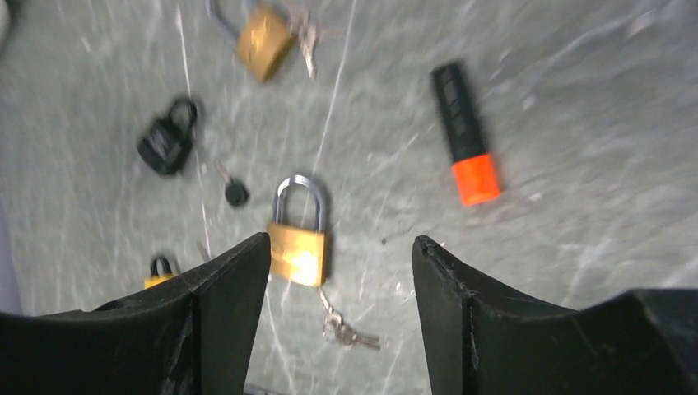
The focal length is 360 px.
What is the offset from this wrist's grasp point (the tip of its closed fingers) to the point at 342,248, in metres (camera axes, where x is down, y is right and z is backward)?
(0.030, -0.006, -0.184)

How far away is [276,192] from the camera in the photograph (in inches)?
14.00

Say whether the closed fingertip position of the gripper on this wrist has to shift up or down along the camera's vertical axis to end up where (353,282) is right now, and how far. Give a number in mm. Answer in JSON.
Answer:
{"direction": "down", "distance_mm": 62}

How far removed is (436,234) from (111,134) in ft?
1.441

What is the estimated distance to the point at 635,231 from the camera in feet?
0.769

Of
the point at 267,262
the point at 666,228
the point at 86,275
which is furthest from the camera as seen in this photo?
the point at 86,275

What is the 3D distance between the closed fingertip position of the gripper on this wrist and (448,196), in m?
0.159

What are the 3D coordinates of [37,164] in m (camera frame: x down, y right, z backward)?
(-0.050, -0.503, -0.559)

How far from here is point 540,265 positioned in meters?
0.262

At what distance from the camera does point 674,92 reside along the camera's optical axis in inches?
8.56

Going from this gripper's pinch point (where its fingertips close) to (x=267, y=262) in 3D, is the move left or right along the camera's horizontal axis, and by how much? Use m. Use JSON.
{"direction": "left", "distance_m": 0.031}

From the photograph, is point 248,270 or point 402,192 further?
point 402,192

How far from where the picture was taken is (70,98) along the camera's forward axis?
0.497 metres

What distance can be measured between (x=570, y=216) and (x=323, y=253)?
0.201 metres

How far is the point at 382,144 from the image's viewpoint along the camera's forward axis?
0.997ft

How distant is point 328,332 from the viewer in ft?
1.155

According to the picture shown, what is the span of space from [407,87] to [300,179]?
12.9cm

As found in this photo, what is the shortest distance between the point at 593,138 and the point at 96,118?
1.856 feet

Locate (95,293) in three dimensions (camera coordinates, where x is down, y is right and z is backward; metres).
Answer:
(0.146, -0.390, -0.531)

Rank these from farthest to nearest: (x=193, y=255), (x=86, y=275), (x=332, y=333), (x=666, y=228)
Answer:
(x=86, y=275) → (x=193, y=255) → (x=332, y=333) → (x=666, y=228)

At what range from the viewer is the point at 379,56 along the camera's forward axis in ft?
0.969

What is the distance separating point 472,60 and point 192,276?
246 mm

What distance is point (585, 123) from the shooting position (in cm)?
23.9

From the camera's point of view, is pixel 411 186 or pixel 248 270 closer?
pixel 248 270

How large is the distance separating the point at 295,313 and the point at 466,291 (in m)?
0.312

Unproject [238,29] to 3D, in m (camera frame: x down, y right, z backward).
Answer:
(-0.167, -0.117, -0.355)

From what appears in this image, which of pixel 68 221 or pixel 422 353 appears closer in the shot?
pixel 422 353
